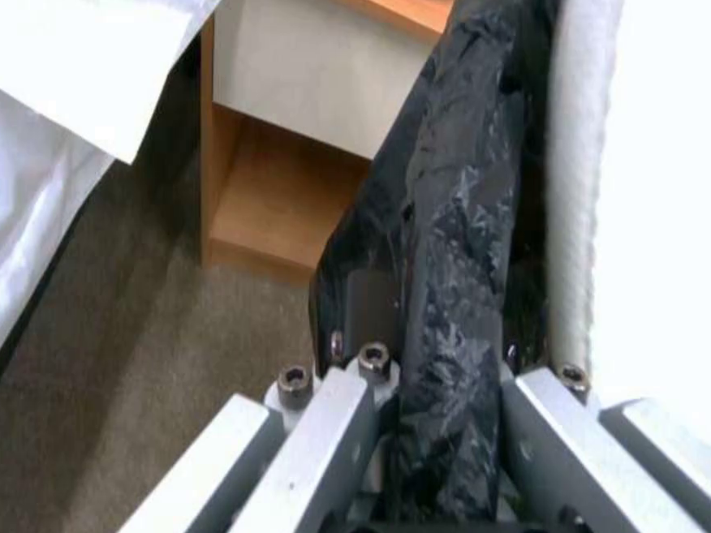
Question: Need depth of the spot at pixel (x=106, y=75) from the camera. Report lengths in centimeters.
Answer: Somewhere near 19.1 centimeters.

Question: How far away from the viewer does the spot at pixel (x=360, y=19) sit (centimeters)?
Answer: It's roughly 39.1 centimeters from the lens.

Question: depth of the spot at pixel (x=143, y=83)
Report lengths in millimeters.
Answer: About 201 millimeters from the camera.

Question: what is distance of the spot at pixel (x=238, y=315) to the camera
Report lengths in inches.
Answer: About 26.1 inches from the camera.

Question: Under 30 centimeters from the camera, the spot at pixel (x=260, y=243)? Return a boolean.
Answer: false

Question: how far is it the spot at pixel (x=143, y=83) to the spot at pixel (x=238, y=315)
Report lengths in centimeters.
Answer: I'd say 48.8 centimeters.

